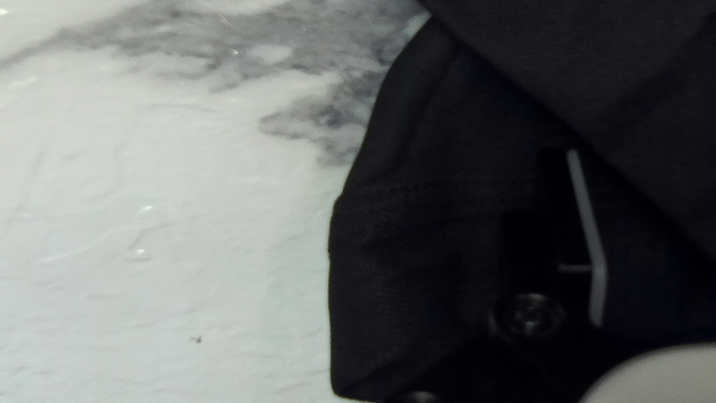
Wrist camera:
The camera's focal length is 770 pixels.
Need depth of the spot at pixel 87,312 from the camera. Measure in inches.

Approximately 6.7 inches

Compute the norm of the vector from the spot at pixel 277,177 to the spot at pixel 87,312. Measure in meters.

Approximately 0.049 meters

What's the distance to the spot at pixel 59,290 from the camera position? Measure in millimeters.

Approximately 168 millimeters

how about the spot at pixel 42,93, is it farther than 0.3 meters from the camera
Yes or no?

No

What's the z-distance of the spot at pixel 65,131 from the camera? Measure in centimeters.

Approximately 15.6 centimeters

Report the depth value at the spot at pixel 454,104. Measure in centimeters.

Approximately 15.0 centimeters

